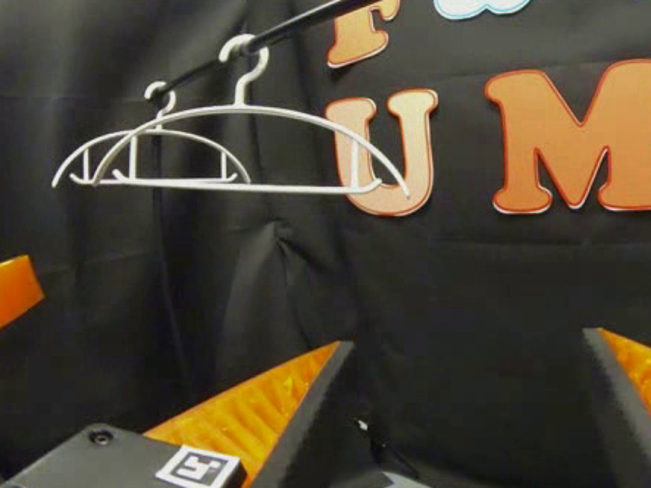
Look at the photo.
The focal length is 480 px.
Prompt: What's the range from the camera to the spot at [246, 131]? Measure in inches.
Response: 53.9in

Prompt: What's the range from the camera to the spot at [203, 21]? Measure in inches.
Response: 49.9in

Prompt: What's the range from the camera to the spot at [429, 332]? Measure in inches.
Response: 46.5in

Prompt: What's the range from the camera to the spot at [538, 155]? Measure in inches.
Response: 33.2in

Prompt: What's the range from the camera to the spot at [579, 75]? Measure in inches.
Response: 29.2in

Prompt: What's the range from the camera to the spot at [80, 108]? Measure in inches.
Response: 39.7in

